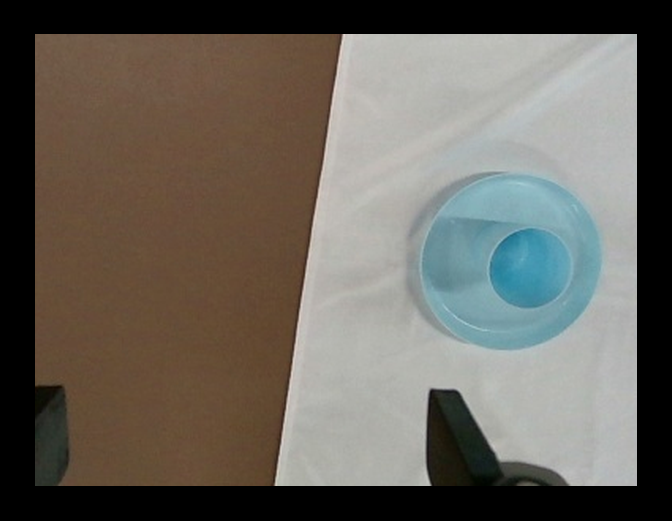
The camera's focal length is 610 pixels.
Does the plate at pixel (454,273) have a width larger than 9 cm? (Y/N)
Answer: Y
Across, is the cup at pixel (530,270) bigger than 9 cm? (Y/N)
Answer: Y
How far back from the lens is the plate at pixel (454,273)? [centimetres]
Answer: approximately 63.2 cm
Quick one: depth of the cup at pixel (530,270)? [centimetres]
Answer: approximately 60.5 cm
